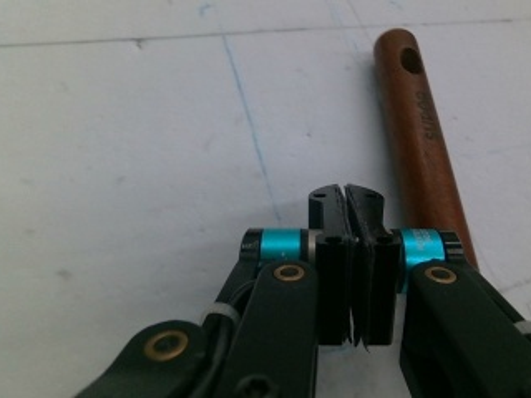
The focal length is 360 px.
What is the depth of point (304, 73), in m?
0.151
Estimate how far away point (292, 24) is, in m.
0.165
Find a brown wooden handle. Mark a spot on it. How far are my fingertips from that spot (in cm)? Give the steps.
Where the fingertips would meet: pixel (337, 223), depth: about 11.4 cm
Brown wooden handle: pixel (417, 145), depth: about 12.6 cm
Ahead = object depth - fingertip depth = 12.6 - 11.4 = 1.2 cm
Right of the fingertips: about 2.9 cm
Down from the fingertips: about -2.6 cm
Straight-line distance = sqrt(ahead^2 + right^2 + down^2) = sqrt(1.2^2 + 2.9^2 + (-2.6)^2) = 4.1 cm
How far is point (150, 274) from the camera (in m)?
0.103
